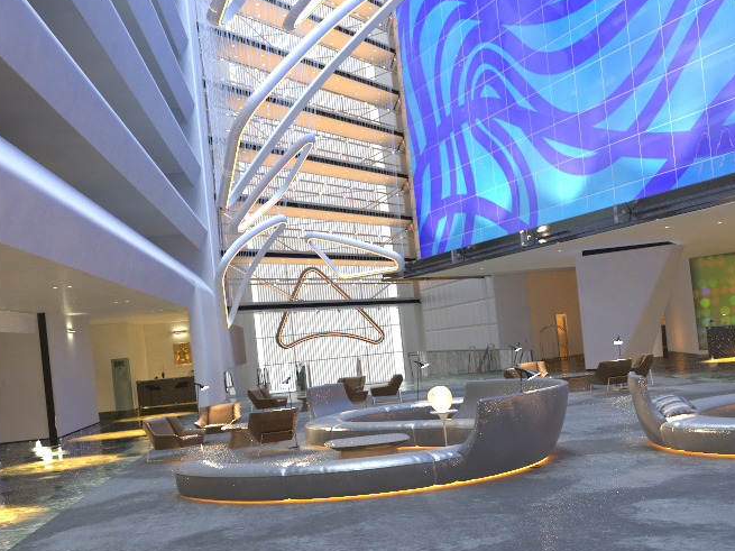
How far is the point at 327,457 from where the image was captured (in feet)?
51.8

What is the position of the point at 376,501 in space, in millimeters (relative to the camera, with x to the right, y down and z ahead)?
(102, 2535, 11057)

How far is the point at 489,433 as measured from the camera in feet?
38.4

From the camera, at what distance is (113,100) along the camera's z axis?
27.9m

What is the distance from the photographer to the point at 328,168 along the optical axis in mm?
55615

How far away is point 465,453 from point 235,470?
109 inches

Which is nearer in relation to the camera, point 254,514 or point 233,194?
point 254,514

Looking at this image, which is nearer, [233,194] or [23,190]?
[23,190]

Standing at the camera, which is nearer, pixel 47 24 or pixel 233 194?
pixel 47 24

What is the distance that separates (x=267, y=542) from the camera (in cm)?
924

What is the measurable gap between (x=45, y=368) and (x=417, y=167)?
67.1ft

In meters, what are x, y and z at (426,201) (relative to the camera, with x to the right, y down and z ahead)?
(2.46, -3.06, 41.82)

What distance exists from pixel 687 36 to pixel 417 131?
1680cm

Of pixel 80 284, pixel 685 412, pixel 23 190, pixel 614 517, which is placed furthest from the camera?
pixel 80 284

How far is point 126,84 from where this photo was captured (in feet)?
80.0

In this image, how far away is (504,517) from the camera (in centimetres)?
939

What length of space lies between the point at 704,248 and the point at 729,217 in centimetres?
949

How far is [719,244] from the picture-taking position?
3595cm

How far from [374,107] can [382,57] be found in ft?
17.2

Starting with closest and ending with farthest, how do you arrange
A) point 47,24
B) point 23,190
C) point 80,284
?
point 23,190, point 80,284, point 47,24

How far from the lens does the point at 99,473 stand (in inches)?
661

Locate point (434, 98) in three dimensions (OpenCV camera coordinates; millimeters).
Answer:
(2673, -7062, 40490)

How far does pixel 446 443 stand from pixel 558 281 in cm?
3584
